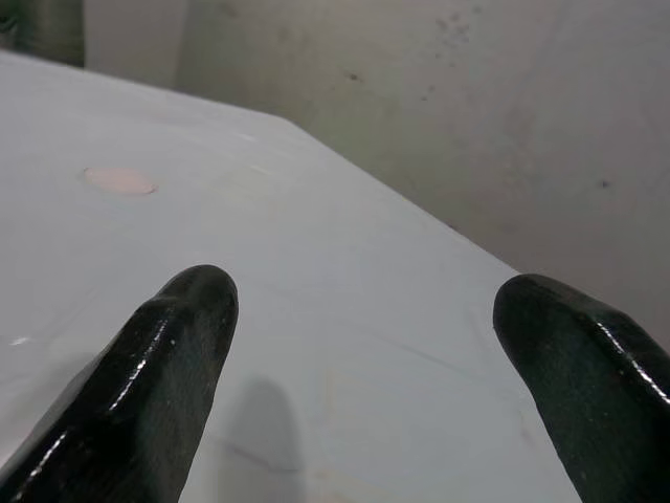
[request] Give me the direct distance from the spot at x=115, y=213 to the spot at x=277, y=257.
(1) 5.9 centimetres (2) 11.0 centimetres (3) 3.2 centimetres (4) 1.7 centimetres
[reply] (2) 11.0 centimetres
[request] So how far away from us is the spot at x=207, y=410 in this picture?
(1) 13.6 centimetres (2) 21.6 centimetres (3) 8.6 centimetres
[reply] (3) 8.6 centimetres
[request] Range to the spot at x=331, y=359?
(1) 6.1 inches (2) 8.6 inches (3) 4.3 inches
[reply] (2) 8.6 inches
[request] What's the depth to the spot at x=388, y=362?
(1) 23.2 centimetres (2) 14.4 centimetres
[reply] (1) 23.2 centimetres
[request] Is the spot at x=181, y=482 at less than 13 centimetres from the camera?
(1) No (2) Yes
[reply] (2) Yes
